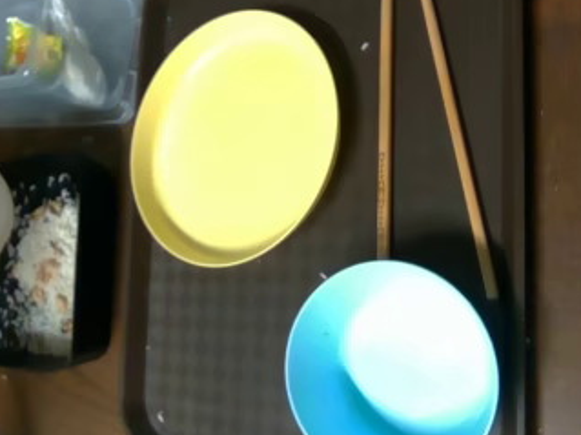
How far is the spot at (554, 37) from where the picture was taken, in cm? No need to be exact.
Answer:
The spot at (554, 37) sits about 33 cm away.
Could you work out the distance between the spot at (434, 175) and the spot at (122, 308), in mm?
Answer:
I'd say 274 mm.
